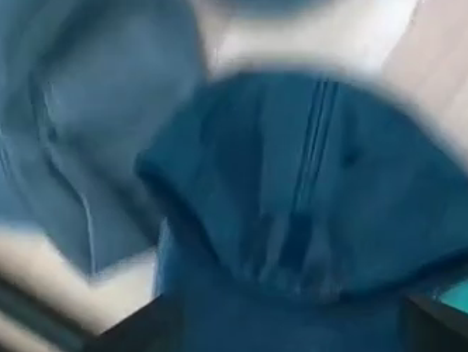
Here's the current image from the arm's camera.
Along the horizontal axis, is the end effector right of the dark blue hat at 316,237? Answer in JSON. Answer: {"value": false}
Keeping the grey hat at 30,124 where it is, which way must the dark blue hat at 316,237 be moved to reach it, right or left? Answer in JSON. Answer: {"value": "left"}
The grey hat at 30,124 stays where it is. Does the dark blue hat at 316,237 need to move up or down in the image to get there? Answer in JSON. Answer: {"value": "up"}
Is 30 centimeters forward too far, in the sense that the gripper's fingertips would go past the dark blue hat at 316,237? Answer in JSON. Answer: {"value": true}
